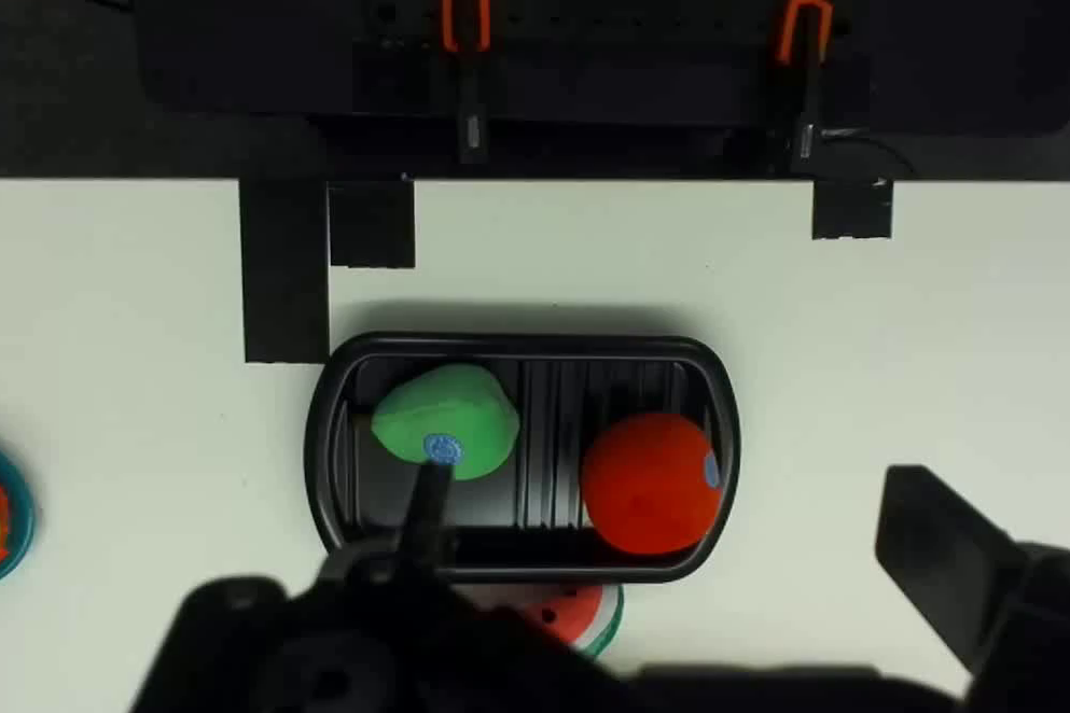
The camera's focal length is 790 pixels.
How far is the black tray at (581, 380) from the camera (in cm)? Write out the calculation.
True size ≈ 15.1 cm
Edges: (520, 581), (524, 336)
Size in pixels = √((524 − 520)² + (581 − 336)²) = 245 px
Depth = focal length × true size / size in pixels = 790 × 15.1 / 245 = 48.7 cm
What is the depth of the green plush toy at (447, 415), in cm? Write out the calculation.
True size ≈ 7.7 cm
Edges: (389, 394), (515, 440)
Size in pixels = √((515 − 389)² + (440 − 394)²) = 134 px
Depth = focal length × true size / size in pixels = 790 × 7.7 / 134 = 45.4 cm
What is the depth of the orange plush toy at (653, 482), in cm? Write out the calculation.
True size ≈ 7.7 cm
Edges: (583, 497), (718, 470)
Size in pixels = √((718 − 583)² + (497 − 470)²) = 138 px
Depth = focal length × true size / size in pixels = 790 × 7.7 / 138 = 44.1 cm
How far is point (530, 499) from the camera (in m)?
0.50
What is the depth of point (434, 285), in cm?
47.5
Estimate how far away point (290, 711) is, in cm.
11.4
